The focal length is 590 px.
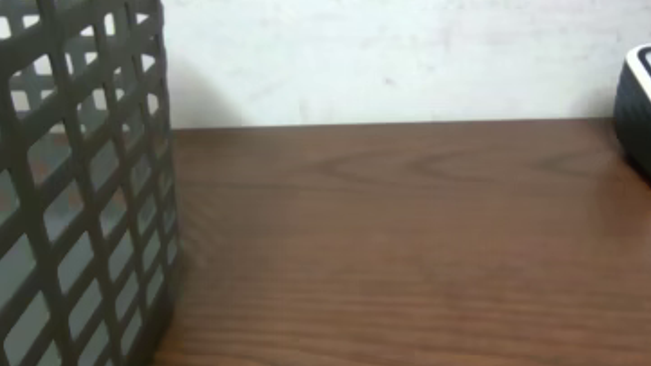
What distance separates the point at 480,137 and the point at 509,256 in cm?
18.4

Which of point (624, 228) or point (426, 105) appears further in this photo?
point (426, 105)

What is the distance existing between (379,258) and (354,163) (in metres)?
0.142

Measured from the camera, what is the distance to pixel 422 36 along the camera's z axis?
1.819 feet

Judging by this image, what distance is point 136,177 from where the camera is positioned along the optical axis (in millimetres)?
264

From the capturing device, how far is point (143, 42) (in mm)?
263

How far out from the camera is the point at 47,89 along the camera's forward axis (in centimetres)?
19.9

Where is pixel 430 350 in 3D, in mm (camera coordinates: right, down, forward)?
(60, 96, 333)

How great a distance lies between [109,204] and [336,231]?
0.751ft

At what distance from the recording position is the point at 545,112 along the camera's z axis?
1.921 feet

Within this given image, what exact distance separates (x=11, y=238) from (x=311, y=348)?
204mm

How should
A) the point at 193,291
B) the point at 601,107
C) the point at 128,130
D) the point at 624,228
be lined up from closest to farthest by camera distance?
the point at 128,130
the point at 193,291
the point at 624,228
the point at 601,107

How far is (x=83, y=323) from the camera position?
0.224 meters

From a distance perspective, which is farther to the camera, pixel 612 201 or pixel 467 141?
pixel 467 141

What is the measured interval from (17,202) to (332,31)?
0.423 m

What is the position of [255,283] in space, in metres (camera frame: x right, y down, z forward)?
(-0.048, 0.068, 0.392)

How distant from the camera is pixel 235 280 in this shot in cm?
39.5

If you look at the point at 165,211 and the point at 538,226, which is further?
the point at 538,226

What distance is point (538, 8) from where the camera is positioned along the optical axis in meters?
0.540

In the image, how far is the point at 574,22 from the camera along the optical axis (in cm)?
54.5

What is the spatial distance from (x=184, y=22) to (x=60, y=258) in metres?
0.405

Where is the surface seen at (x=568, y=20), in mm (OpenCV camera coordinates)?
(219, -146, 544)

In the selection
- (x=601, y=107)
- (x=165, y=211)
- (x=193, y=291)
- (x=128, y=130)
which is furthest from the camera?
(x=601, y=107)
